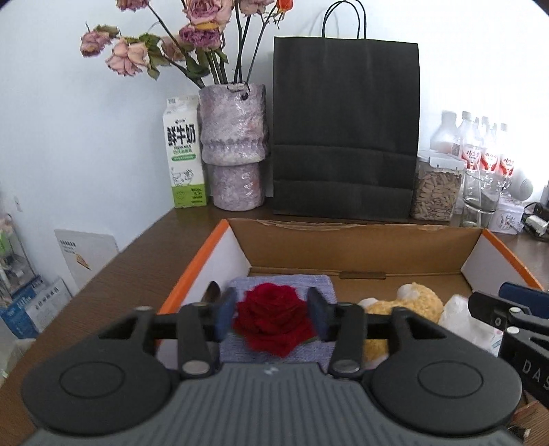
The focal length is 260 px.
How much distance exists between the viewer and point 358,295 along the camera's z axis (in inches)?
10.57

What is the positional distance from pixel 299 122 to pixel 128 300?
0.376 meters

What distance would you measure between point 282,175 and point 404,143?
0.737 feet

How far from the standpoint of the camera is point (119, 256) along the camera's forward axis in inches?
14.19

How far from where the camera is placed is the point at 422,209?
16.96 inches

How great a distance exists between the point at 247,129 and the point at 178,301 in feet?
1.120

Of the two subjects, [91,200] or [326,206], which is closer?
[326,206]

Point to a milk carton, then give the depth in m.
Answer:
[183,154], 0.484 m

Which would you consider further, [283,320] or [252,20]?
[252,20]

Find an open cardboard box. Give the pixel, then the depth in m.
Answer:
[353,245], 0.284 m

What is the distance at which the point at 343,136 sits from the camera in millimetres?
404

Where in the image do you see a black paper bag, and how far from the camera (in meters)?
(345,130), 0.400 meters

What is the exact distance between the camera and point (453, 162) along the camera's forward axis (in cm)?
37.4

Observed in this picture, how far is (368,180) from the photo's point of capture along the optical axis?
16.69 inches

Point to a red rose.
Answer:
[274,320]

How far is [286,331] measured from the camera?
143 millimetres

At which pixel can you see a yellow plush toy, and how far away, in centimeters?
(417, 302), 17.7 centimeters

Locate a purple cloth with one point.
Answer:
(315, 283)

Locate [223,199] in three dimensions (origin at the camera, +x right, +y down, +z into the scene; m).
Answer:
(-0.096, -0.060, 0.498)

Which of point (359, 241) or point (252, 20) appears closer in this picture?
point (359, 241)

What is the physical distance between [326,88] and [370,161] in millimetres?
147

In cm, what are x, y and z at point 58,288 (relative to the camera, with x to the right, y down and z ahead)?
(-113.1, 31.2, 97.4)

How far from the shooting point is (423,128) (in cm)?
46.0
